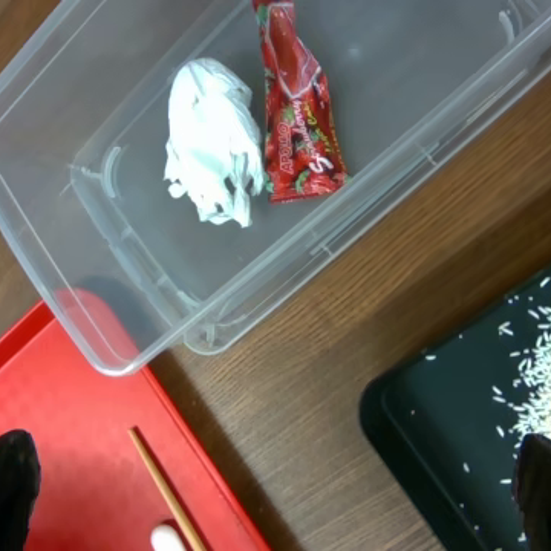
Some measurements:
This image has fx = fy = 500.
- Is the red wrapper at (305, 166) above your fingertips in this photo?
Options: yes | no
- yes
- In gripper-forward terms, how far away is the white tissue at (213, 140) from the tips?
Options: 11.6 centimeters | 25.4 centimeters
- 25.4 centimeters
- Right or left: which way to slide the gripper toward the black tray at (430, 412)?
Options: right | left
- right
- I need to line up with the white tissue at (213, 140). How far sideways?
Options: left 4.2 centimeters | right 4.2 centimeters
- left 4.2 centimeters
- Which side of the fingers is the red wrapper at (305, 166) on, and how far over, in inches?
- Right 0.7 inches.
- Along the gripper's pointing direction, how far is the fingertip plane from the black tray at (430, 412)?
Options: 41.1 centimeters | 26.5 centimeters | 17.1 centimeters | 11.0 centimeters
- 17.1 centimeters
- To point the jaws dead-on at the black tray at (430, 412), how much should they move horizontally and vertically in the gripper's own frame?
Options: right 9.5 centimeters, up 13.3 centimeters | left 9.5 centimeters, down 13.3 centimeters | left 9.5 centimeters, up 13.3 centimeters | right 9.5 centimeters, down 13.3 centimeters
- right 9.5 centimeters, down 13.3 centimeters
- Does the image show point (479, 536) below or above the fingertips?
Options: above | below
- below
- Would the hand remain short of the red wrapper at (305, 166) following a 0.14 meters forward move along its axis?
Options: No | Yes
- Yes
